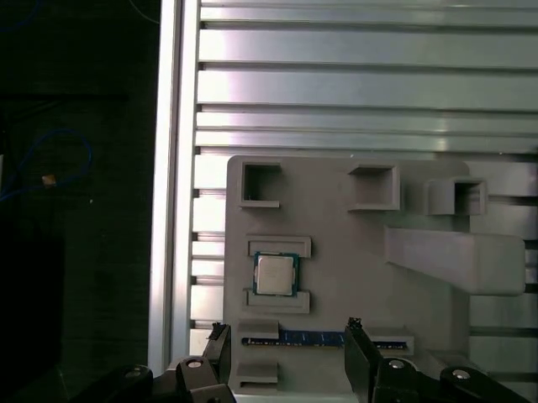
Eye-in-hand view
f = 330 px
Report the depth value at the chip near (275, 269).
282 mm.
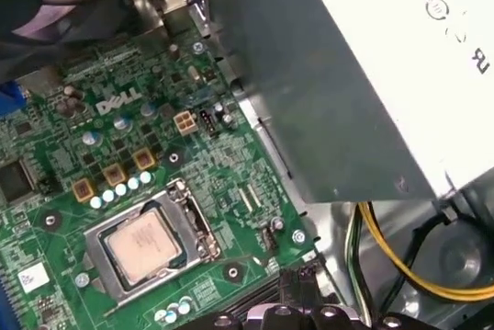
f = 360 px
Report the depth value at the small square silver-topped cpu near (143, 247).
200 mm.
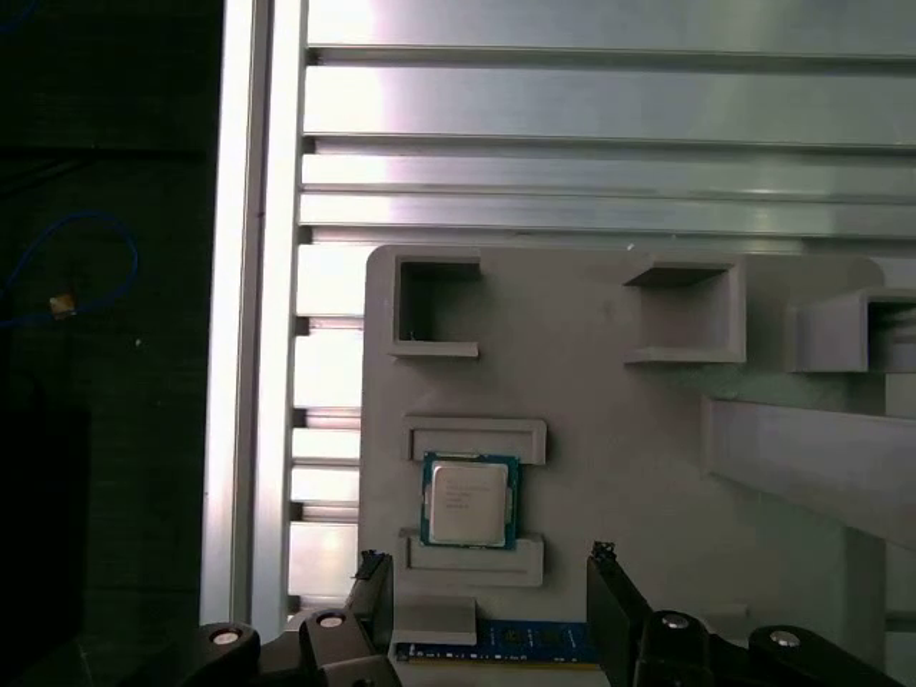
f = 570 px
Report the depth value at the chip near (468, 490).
221 mm.
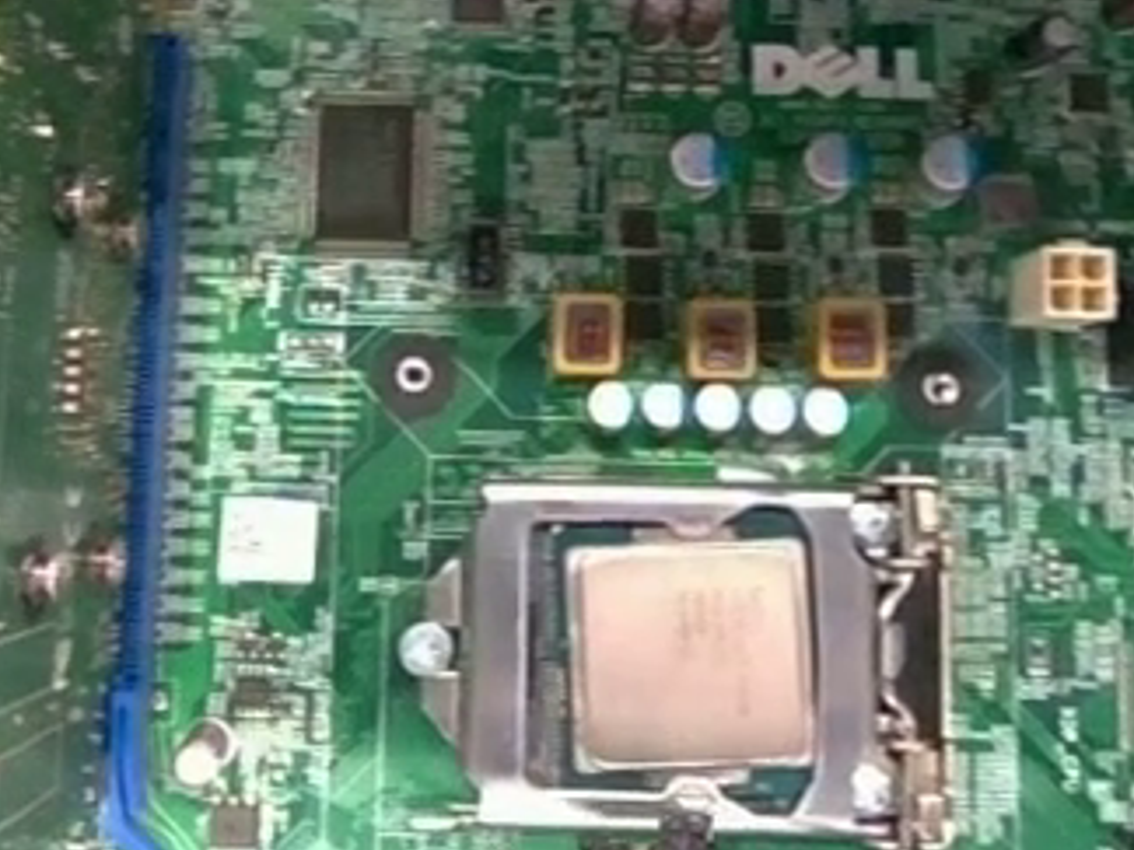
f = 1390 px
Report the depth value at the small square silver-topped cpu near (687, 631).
188 mm.
